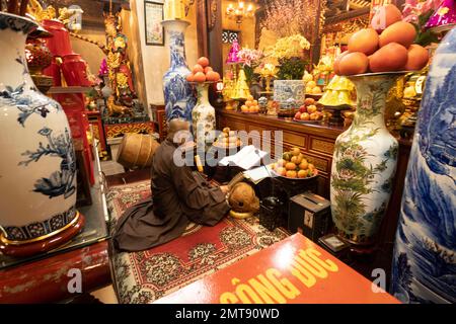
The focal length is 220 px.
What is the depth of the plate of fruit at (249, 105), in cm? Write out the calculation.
Endpoints: (240, 108), (259, 108)
Real span: about 28.5 cm
Span in pixels = 259 - 240 = 19 px
Distance from the camera = focal length * real span / span in pixels = 220 * 28.5 / 19 = 330.0 cm
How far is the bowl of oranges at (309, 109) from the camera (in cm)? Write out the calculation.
Endpoints: (293, 117), (322, 116)
Real span: about 32.1 cm
Span in pixels = sqrt((322 - 293)^2 + (117 - 116)^2) = 29 px
Distance from the camera = focal length * real span / span in pixels = 220 * 32.1 / 29 = 243.5 cm
